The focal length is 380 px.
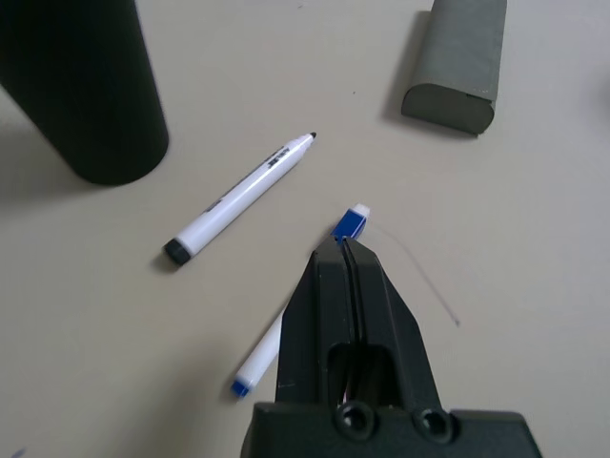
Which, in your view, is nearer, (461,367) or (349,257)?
(349,257)

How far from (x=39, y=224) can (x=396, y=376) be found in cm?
21.9

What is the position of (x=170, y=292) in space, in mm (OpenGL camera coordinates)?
(-70, -31, -193)

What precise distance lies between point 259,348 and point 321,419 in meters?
0.123

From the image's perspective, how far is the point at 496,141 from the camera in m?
0.265

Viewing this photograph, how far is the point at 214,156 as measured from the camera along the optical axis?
0.243 m

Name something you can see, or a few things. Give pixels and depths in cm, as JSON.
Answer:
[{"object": "blue-capped marker", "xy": [262, 358], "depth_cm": 17.3}]

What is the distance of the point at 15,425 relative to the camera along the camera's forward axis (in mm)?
159

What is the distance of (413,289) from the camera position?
0.665ft

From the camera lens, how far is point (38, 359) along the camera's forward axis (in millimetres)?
173

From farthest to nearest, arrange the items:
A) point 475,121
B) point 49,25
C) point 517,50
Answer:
point 517,50 > point 475,121 > point 49,25

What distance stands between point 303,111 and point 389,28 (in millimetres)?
137

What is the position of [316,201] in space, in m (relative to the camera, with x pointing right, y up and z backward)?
(0.007, 0.019, -0.229)

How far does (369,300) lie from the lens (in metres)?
0.091

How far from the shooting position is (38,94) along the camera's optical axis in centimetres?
15.7

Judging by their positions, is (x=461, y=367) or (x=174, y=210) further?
(x=174, y=210)

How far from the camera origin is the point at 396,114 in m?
0.274

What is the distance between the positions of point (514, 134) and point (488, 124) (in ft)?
0.103
